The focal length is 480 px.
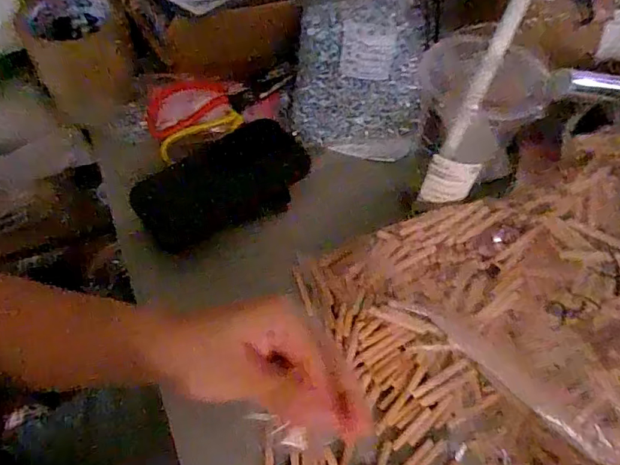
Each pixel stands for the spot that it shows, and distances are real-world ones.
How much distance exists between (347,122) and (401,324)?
0.204 m

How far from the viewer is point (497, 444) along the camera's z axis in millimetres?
350

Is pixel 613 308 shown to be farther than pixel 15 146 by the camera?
No

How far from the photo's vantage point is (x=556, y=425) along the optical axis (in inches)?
13.70

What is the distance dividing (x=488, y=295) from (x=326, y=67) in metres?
0.245

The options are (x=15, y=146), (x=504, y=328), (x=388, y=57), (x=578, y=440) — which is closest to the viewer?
(x=578, y=440)

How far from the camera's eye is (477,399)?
36.4 cm

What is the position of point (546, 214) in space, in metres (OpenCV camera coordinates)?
(0.182, -0.014, 0.375)

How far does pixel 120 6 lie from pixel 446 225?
0.360 meters

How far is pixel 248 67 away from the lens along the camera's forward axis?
1.607 ft

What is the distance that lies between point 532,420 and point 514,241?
135mm

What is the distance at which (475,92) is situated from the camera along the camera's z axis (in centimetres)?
37.9

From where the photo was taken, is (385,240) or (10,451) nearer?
(385,240)

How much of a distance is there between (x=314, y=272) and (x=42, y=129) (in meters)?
0.327

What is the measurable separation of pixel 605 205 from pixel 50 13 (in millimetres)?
510

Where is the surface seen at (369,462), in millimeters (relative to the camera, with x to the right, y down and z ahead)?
(42, 164, 343)

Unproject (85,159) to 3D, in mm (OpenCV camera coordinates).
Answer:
(-244, -79, 512)

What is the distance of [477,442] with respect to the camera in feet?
1.154

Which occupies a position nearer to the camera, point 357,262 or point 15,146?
point 357,262

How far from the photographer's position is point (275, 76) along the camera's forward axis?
491mm

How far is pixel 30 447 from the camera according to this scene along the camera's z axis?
45.8 cm

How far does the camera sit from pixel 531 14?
448 millimetres

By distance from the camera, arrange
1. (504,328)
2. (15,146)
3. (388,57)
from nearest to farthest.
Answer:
(504,328) < (388,57) < (15,146)
